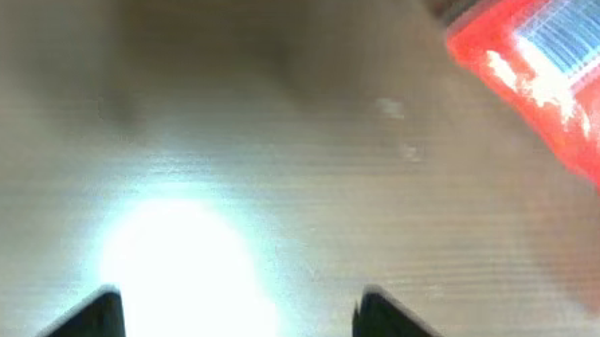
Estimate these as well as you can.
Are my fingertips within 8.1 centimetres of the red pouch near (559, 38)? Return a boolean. false
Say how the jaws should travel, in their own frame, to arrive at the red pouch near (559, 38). right by 10.5 centimetres, up by 4.6 centimetres, forward by 7.2 centimetres
